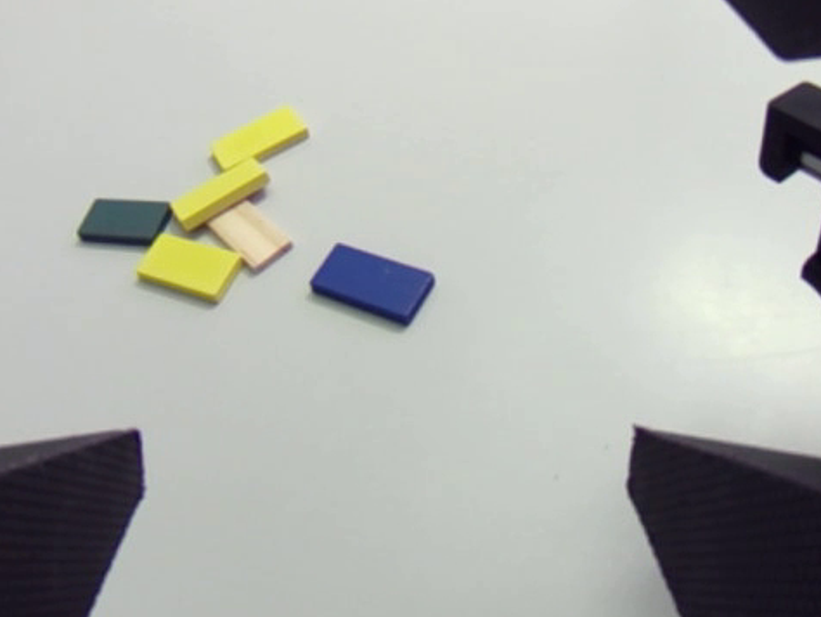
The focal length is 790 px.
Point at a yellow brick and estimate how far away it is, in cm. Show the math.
Location: (255, 141)
Opposite edges: (214, 162), (300, 119)
Size in the image = sqrt((300 - 214)^2 + (162 - 119)^2) = 96 px
True size: about 4.3 cm
Distance from the camera = focal length * true size / size in the image = 790 * 4.3 / 96 = 35.4 cm
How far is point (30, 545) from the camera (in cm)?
7.8
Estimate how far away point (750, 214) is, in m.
0.280
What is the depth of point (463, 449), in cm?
24.3
